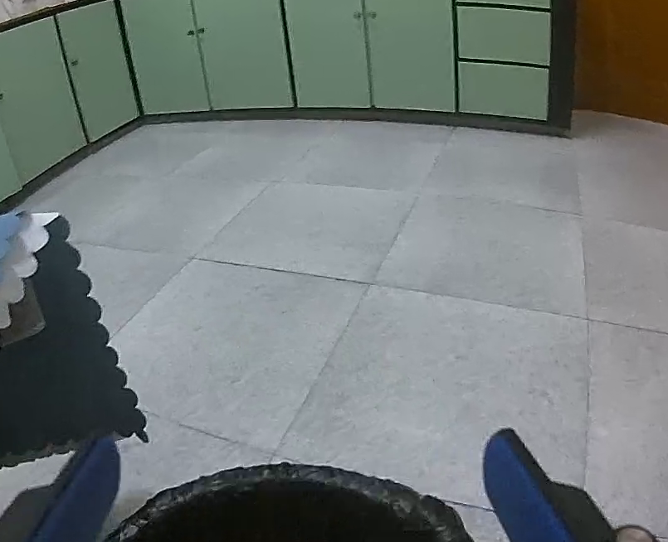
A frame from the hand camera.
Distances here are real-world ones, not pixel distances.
The direct distance between point x=167, y=375 and point x=235, y=21 works out to 5.7 feet.
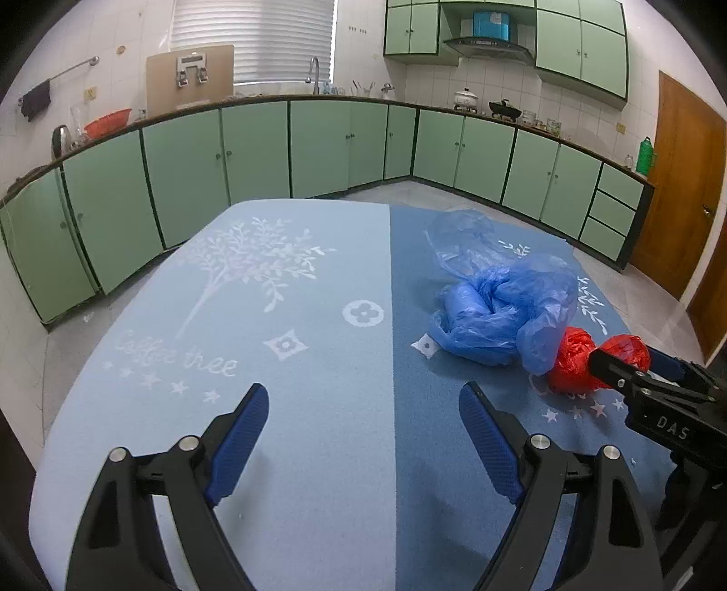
The direct distance between point x=308, y=342 and point x=404, y=122 works out to 8.2 feet.
